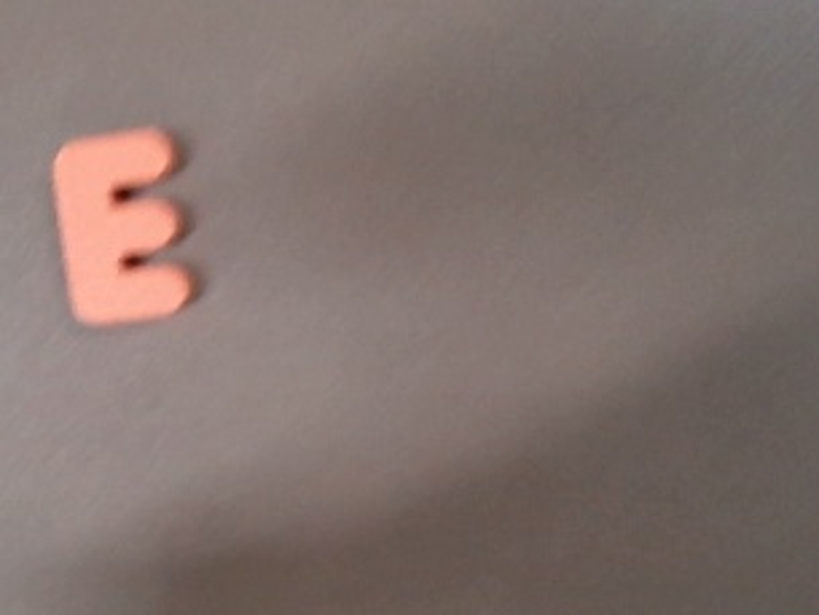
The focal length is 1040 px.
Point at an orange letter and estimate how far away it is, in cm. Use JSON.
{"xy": [111, 229], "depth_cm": 18.2}
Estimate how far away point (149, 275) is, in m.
0.182
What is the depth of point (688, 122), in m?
0.177
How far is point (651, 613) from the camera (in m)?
0.187
